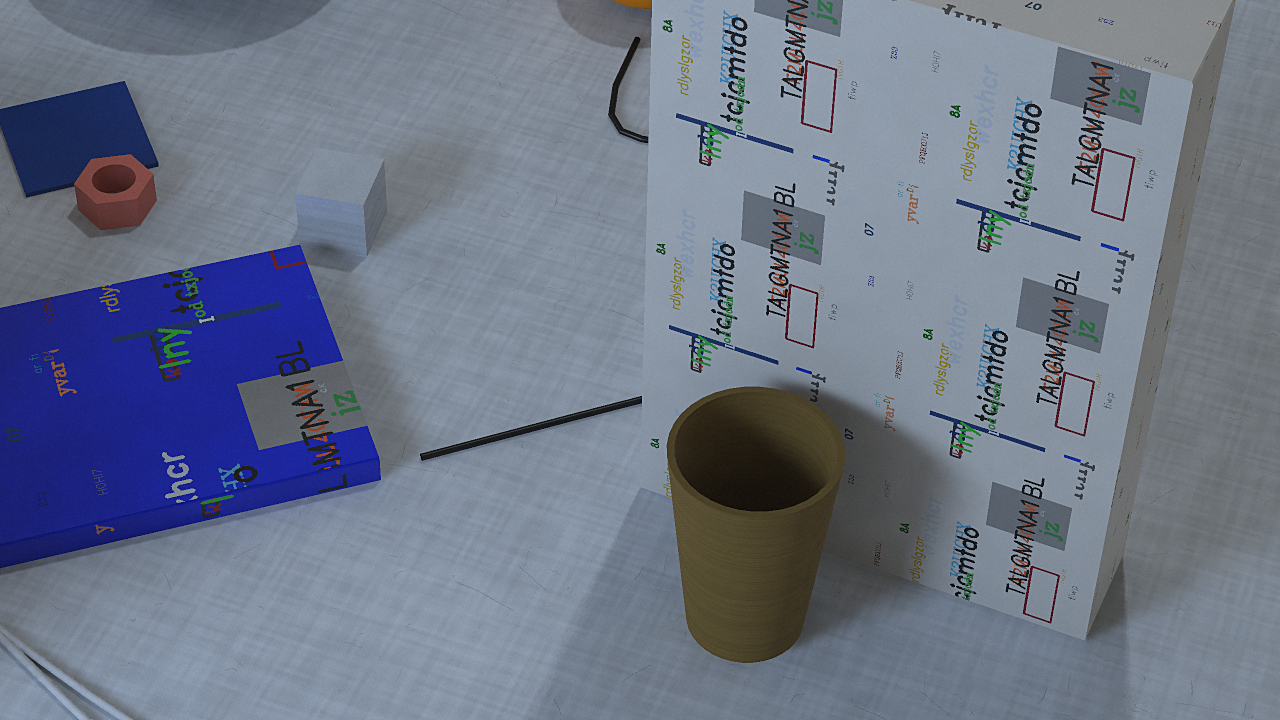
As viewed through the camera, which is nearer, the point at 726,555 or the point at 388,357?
the point at 726,555

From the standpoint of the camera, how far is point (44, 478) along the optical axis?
1.261 metres

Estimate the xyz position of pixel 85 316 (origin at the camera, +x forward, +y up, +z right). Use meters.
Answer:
(1.331, 0.020, -0.249)

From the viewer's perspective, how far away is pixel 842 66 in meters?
1.074

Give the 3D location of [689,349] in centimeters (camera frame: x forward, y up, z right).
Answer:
(121.0, 0.4, 2.0)

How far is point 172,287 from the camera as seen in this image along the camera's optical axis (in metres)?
1.345

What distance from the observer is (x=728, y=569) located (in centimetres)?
116.6

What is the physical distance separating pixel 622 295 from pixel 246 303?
0.564ft

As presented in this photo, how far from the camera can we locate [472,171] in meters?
1.425

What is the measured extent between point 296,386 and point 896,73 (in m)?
0.358

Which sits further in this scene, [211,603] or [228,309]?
[228,309]

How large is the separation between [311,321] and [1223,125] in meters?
0.463

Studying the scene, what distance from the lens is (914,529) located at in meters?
1.224

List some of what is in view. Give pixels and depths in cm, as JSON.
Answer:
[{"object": "nut", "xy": [113, 180], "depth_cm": 140.5}, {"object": "tile", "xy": [73, 135], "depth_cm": 143.4}]

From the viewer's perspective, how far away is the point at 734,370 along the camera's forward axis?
1.206 meters

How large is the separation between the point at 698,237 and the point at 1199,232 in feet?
1.116

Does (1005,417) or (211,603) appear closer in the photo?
(1005,417)

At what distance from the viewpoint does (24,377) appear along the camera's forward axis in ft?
4.275
